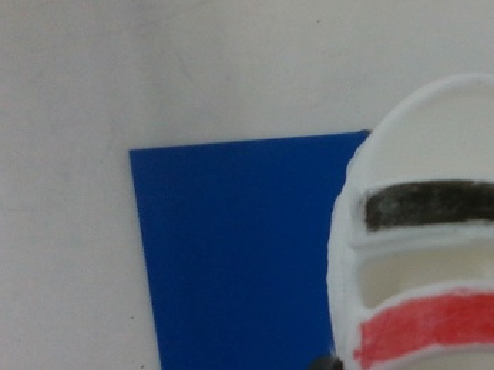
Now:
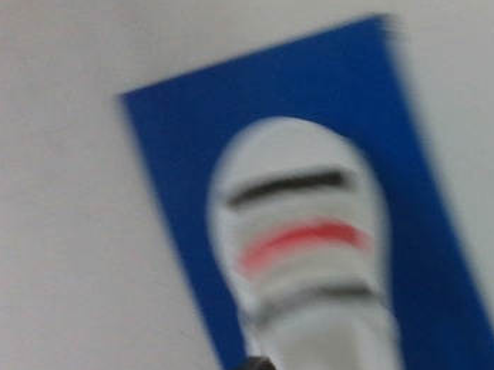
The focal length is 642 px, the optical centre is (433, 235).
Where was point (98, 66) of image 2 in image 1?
[115, 117]
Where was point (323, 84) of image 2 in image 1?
[306, 181]
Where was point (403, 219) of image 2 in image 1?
hidden
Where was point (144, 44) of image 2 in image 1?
[161, 109]
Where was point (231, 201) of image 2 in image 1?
moved
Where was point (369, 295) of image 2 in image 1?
moved
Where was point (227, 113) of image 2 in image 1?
[217, 185]
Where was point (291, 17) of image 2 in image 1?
[293, 117]
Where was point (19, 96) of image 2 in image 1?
[37, 124]
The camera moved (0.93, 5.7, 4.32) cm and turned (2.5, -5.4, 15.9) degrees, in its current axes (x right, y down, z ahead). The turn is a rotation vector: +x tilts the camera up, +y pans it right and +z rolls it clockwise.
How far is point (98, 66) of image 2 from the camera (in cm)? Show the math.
Match in image 1: (115, 117)
Lens distortion: small
Without the rotation = (115, 117) rotated by (-2.5, 5.4, -15.9) degrees = (173, 229)
Disparity in y = 229 - 66 = 163 px
Pixels from centre = 229 - 235 = -6 px
Depth = (focal length * move down - pixels from centre * move ahead) / disparity = (642 * 5.7 - (-6) * 4.32) / 163 = (3659.4 - (-25.92)) / 163 = 3685.32 / 163 = 22.6 cm
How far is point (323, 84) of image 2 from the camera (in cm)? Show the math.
Match in image 1: (306, 181)
Lens distortion: small
Without the rotation = (306, 181) rotated by (-2.5, 5.4, -15.9) degrees = (361, 237)
Disparity in y = 237 - 84 = 153 px
Pixels from centre = 237 - 235 = 2 px
Depth = (focal length * move down - pixels from centre * move ahead) / disparity = (642 * 5.7 - 2 * 4.32) / 153 = (3659.4 - 8.64) / 153 = 3650.76 / 153 = 23.9 cm
